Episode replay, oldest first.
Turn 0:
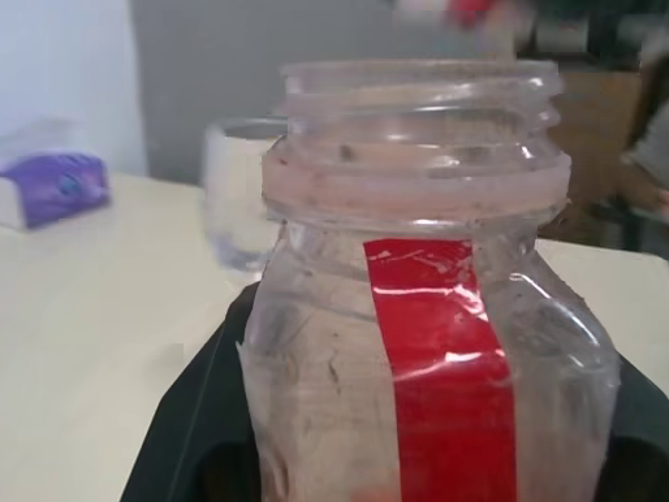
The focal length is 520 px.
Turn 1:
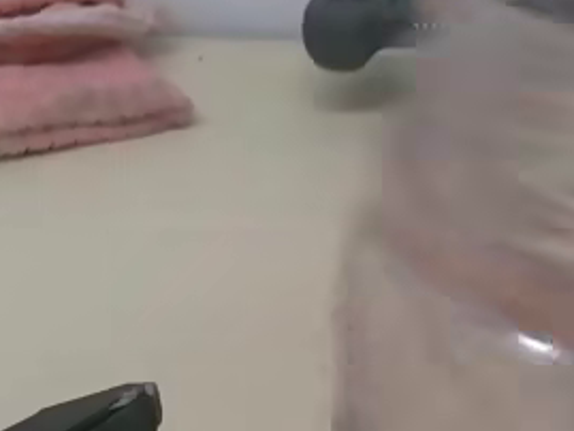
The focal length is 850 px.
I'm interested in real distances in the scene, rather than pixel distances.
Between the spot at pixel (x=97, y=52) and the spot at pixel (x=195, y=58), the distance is 64 millimetres.
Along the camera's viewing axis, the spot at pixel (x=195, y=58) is 538 millimetres out.
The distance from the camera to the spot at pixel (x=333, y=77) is 501 millimetres.
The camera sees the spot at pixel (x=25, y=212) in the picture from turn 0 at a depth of 562 millimetres.
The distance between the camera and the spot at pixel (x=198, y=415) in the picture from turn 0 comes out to 65 millimetres.
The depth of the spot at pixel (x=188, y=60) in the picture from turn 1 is 534 millimetres.
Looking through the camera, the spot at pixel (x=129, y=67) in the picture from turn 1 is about 472 millimetres away.
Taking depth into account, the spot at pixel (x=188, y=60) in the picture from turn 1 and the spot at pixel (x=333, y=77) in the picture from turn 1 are 93 millimetres apart.
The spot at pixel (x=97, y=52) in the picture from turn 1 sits 497 millimetres from the camera.
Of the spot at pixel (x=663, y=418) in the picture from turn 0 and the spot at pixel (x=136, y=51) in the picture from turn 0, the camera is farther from the spot at pixel (x=136, y=51) in the picture from turn 0.
